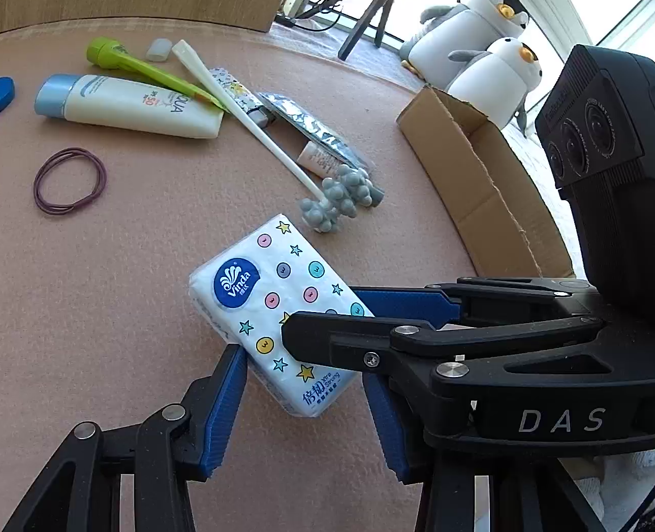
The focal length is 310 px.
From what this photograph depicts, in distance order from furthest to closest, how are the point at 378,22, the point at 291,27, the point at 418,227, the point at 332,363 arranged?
the point at 378,22, the point at 291,27, the point at 418,227, the point at 332,363

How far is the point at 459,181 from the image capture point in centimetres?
30.4

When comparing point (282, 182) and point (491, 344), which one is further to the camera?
point (282, 182)

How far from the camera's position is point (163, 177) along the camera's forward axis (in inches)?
7.16

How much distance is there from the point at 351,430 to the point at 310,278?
0.102 metres

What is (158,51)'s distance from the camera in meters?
0.221

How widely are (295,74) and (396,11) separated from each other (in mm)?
413

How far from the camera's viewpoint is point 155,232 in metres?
0.164

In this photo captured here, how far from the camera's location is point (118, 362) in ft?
0.410

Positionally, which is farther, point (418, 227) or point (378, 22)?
point (378, 22)

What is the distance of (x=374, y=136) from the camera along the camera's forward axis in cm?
32.6

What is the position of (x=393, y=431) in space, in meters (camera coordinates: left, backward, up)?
(-0.019, -0.079, -0.046)

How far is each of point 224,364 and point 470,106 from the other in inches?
17.90

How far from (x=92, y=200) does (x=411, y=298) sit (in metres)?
0.189

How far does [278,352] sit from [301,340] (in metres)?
0.013

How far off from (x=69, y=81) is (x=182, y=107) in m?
0.098

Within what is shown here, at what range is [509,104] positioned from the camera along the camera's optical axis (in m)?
0.430

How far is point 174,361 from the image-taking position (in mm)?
140

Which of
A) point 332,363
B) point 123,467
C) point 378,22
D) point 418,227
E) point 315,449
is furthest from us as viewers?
point 378,22

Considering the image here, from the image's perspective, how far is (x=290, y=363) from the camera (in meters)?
0.117

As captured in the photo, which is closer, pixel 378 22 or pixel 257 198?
pixel 257 198

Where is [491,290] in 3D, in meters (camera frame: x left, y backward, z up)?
(-0.073, -0.126, -0.011)

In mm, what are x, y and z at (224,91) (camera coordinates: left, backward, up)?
(82, -221, 145)
